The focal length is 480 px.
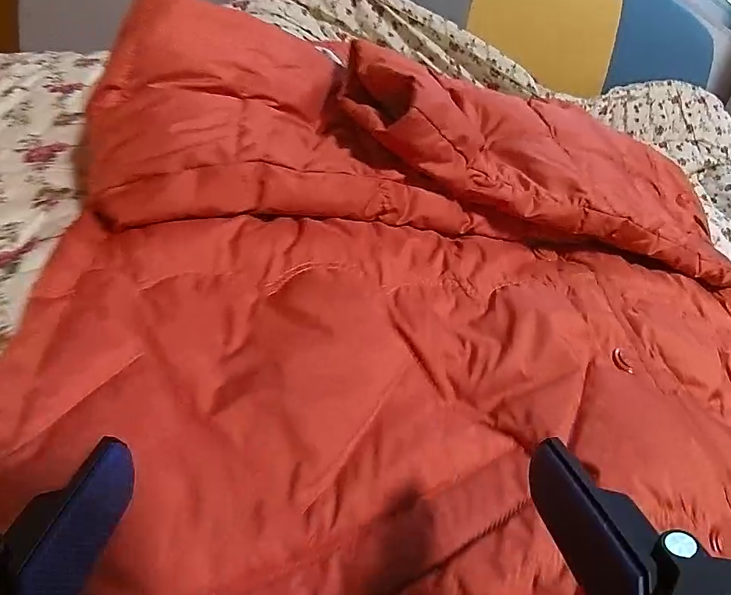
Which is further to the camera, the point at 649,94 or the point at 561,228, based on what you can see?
the point at 649,94

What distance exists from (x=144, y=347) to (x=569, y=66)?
45.38 inches

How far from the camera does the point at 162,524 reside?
4.31 inches

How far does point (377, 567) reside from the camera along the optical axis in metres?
0.117

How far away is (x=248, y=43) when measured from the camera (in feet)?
0.806

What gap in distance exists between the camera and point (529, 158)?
263mm

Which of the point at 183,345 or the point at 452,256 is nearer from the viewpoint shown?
the point at 183,345

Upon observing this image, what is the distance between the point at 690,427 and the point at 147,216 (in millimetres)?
254

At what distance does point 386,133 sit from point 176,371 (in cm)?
15.2

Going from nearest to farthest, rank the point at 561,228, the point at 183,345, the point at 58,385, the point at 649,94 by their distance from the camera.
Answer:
the point at 58,385, the point at 183,345, the point at 561,228, the point at 649,94

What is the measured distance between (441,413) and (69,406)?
0.397ft

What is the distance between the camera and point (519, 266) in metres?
0.239

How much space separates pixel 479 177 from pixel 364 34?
82.8cm

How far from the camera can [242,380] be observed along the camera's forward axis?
0.492 ft

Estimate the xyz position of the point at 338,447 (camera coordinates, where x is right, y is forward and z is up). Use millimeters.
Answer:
(-8, 140, -45)

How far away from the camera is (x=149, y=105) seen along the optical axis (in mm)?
201

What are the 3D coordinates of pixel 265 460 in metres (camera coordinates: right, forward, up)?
(-0.028, 0.132, -0.047)

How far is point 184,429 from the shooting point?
13.2 cm

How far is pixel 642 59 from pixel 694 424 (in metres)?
1.193

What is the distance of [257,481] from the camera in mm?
126

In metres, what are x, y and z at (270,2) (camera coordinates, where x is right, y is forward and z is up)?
(-0.156, 0.716, 0.512)

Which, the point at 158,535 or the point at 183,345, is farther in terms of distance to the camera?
the point at 183,345

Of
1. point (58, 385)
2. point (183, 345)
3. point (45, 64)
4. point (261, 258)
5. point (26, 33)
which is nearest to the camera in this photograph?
point (58, 385)
